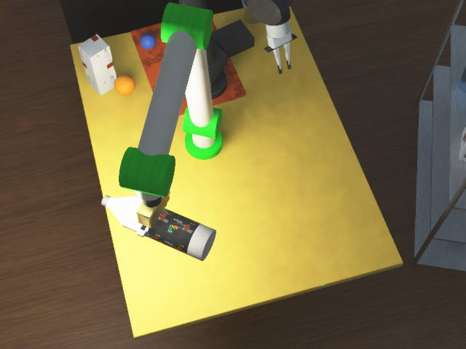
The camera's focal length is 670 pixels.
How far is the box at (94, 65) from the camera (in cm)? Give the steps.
True size ≈ 10.4 cm
Opposite edges: (84, 69), (112, 61)
Size in pixels = sqrt((112 - 84)^2 + (69 - 61)^2) = 29 px
Depth = focal length * true size / size in pixels = 670 * 10.4 / 29 = 240.3 cm
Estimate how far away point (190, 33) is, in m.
1.606
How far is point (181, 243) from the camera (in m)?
1.711
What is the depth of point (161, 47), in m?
2.474
